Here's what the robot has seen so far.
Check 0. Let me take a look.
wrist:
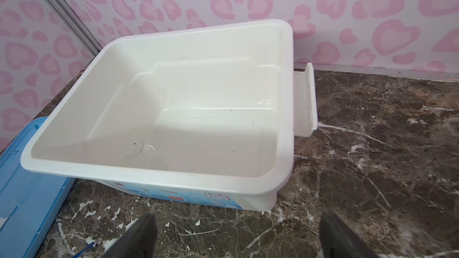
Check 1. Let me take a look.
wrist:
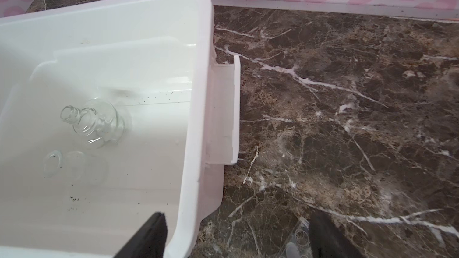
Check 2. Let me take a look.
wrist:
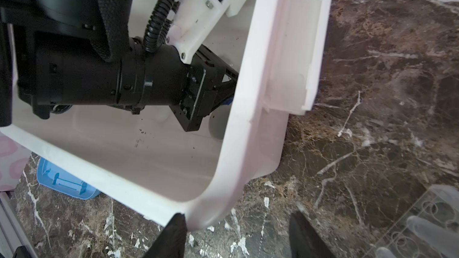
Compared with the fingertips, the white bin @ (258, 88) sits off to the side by 1.3cm right.
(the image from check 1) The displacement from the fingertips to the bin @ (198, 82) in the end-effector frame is 2.9cm left, 2.9cm up and 9.7cm forward.
